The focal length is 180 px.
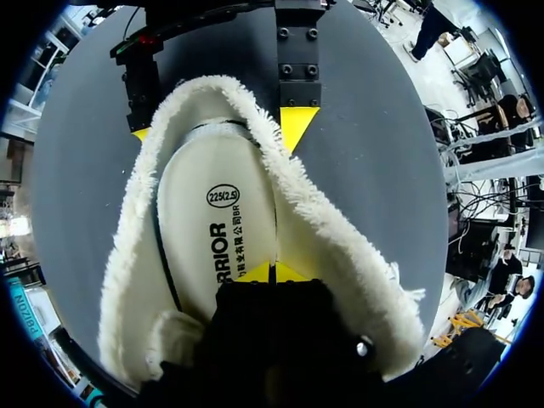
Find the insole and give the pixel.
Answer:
(218, 221)

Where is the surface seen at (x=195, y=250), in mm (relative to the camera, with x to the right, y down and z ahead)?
(-40, 25, 83)

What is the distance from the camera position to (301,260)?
3.43 inches

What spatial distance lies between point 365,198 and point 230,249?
99 millimetres

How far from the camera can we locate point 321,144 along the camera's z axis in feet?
0.39

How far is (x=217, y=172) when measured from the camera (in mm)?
86

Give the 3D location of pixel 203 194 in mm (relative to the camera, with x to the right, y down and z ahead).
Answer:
(-35, -3, 84)

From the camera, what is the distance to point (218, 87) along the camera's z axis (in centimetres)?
7.4

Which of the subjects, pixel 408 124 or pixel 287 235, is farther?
pixel 408 124

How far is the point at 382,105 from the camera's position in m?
0.12

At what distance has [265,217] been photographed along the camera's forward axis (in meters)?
0.09

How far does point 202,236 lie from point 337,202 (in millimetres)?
89

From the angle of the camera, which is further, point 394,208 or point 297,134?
point 394,208

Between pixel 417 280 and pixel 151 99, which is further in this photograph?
pixel 417 280

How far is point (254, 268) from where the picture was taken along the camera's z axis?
0.308 feet

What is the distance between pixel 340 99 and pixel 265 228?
115 millimetres

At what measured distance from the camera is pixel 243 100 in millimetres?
76

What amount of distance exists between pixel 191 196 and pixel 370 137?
13.3 centimetres
